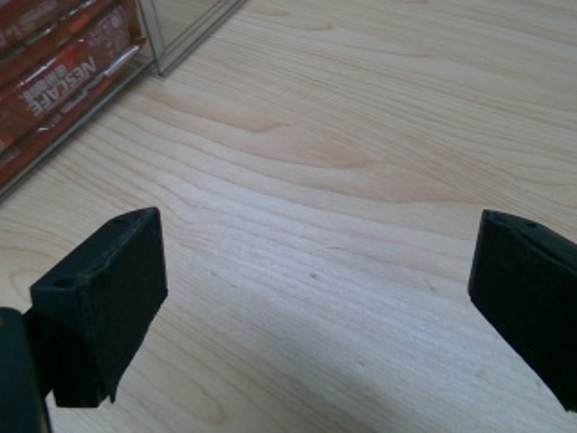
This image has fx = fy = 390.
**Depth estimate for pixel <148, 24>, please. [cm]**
20 cm

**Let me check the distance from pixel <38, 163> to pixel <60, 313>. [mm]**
154 mm

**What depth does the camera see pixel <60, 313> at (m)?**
0.06 m

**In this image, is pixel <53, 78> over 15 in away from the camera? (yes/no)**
no

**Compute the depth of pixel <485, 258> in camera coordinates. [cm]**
9 cm

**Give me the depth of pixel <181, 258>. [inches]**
6 in

